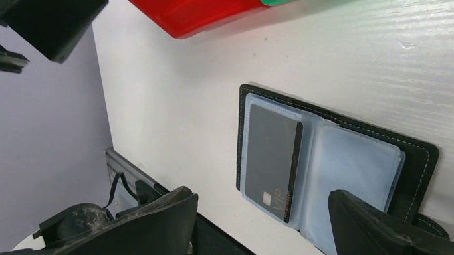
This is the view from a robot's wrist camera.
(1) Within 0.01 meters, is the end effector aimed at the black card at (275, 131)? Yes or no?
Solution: no
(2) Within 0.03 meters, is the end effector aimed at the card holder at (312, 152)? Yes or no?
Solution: no
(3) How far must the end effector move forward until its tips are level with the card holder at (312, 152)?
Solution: approx. 0.048 meters
